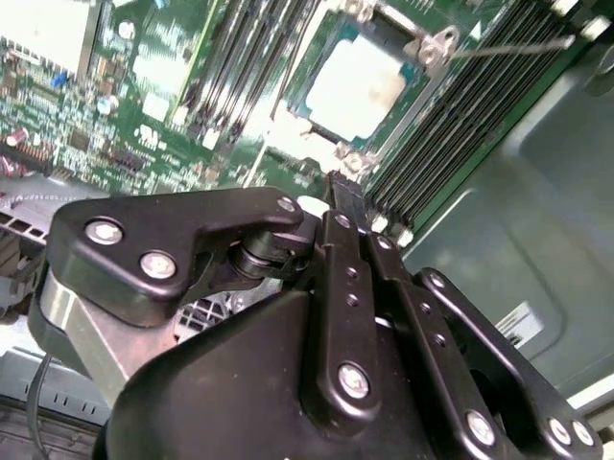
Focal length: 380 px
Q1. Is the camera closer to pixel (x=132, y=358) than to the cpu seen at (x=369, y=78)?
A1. yes

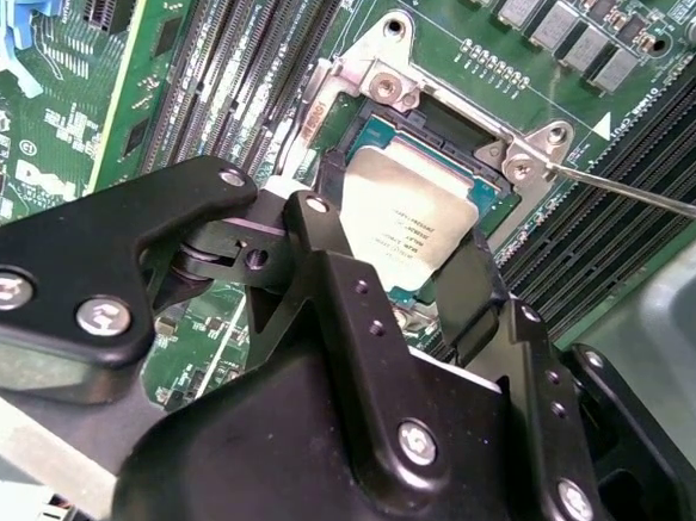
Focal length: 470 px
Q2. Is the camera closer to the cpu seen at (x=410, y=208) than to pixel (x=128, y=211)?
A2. no

